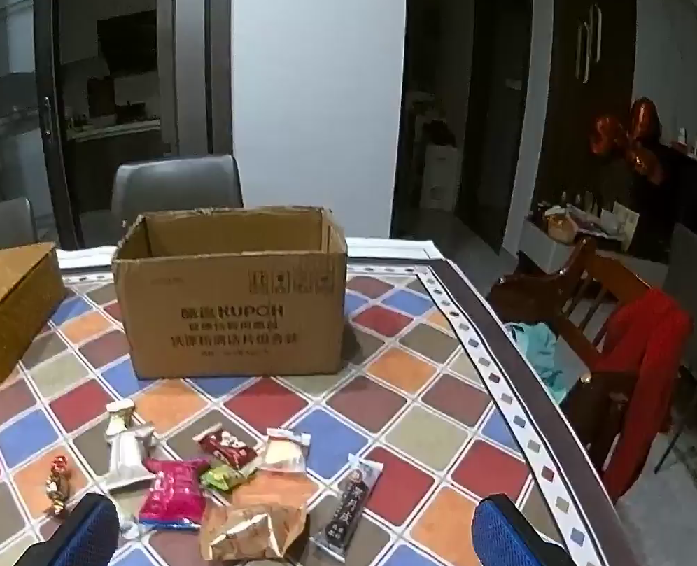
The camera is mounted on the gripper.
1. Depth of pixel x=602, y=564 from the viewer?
10.7 inches.
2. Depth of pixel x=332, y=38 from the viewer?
53.0 inches.
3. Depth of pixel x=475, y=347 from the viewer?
21.9 inches.
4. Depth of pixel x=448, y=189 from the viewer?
146.4 inches.
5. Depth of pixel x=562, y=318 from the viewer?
35.1 inches.
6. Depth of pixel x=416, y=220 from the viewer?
137.2 inches.
